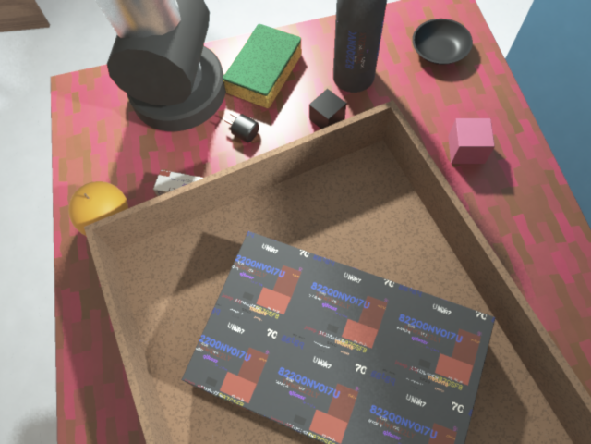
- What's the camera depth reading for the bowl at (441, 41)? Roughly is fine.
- Approx. 760mm.
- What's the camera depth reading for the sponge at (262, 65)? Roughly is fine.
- Approx. 718mm.
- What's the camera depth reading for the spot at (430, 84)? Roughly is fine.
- Approx. 735mm.
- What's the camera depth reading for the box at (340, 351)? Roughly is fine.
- Approx. 532mm.
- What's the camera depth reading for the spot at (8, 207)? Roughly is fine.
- Approx. 1509mm.
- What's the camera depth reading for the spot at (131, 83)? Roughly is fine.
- Approx. 643mm.
